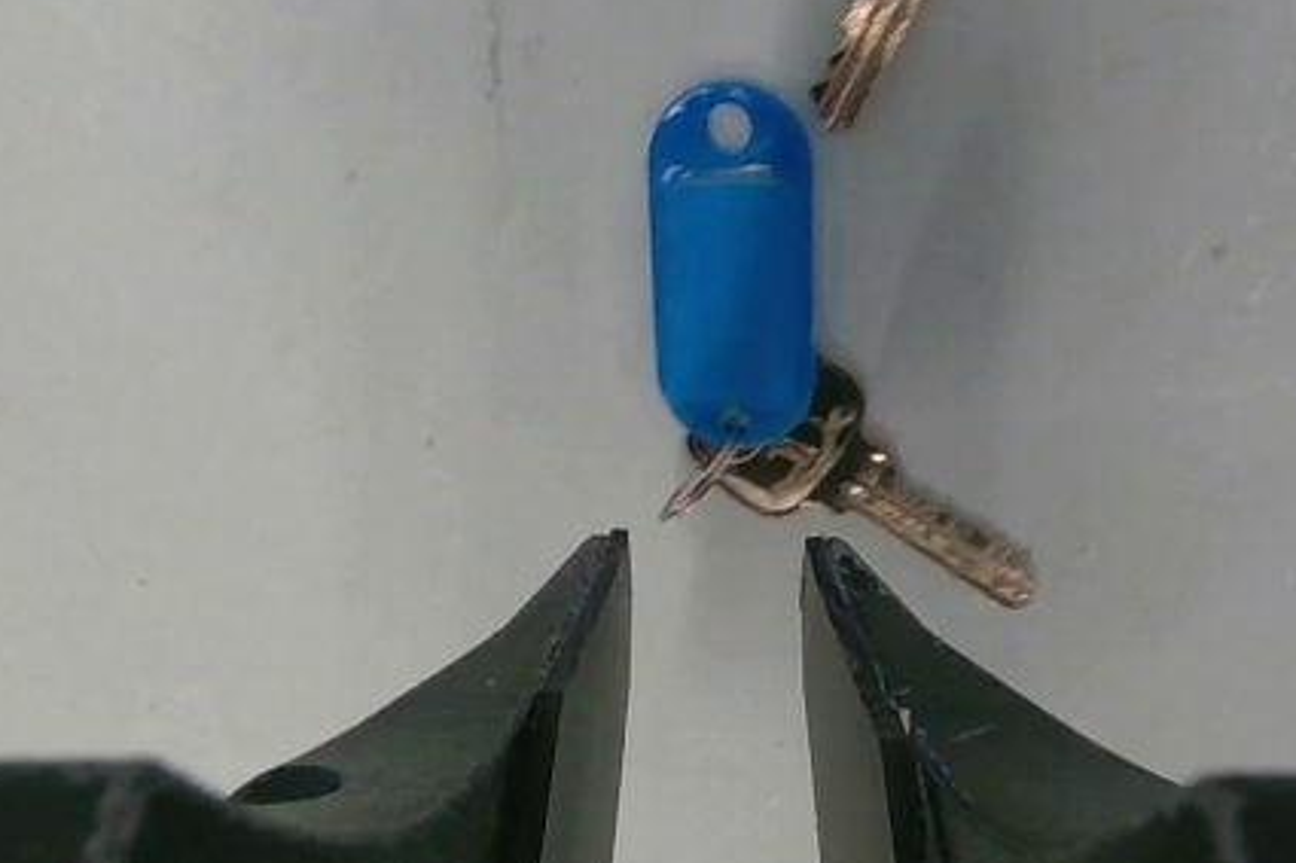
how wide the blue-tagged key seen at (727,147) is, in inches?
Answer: Just about 0.8 inches.
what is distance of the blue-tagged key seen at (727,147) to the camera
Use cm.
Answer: 15.2 centimetres or so.
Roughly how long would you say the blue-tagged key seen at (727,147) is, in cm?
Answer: That's around 5.0 centimetres.
